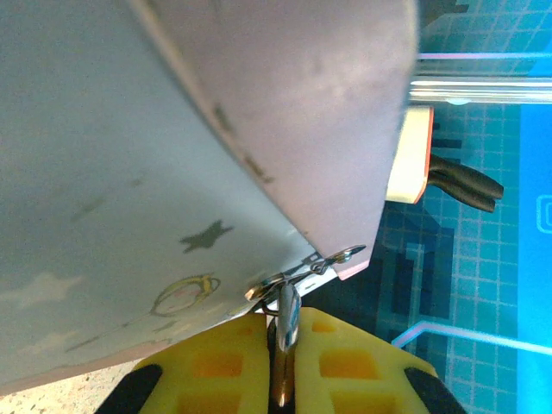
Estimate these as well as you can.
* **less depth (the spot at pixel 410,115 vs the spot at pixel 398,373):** The spot at pixel 398,373.
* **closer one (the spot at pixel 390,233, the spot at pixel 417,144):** The spot at pixel 417,144.
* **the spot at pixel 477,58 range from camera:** 661 mm.
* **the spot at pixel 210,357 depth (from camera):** 69 mm.
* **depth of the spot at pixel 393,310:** 647 mm.
